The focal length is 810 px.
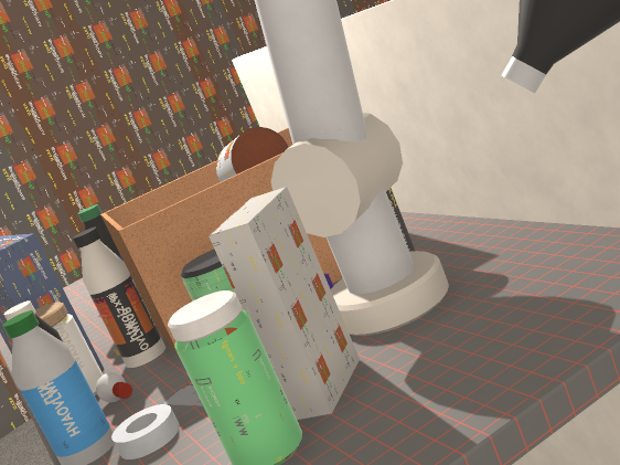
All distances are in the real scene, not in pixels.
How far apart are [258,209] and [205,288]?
0.680 feet

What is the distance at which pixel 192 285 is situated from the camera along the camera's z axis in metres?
0.85

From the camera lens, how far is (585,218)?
1.03m

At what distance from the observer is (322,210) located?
2.538ft

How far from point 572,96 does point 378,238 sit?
331 mm

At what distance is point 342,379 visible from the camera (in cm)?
71.2

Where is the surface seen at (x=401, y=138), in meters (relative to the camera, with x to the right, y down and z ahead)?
(0.147, -0.152, 1.315)

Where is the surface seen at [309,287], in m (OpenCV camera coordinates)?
(0.000, 0.048, 0.701)

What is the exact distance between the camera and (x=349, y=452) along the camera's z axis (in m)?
0.61

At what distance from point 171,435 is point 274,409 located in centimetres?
17.5

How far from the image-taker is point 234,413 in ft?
2.01

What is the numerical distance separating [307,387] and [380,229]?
189mm

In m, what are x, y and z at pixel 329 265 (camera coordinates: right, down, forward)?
(0.023, 0.040, 0.988)

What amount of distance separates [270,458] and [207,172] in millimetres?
569

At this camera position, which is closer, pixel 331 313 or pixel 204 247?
pixel 331 313

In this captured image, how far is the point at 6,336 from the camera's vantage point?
3.553 ft

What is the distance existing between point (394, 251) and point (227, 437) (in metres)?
0.27

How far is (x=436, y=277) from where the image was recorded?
0.80m

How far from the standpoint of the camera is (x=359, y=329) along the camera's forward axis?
2.624ft
